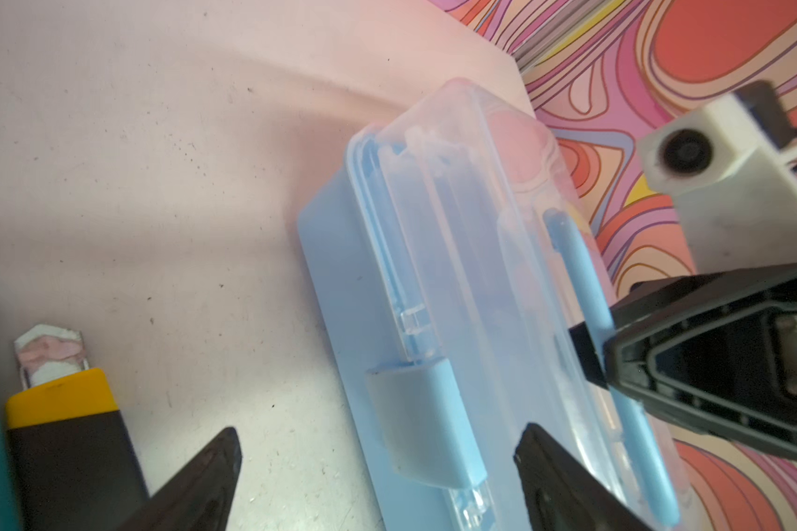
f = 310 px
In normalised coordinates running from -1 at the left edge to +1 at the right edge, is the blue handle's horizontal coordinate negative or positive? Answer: positive
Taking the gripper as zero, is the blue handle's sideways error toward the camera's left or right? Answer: right
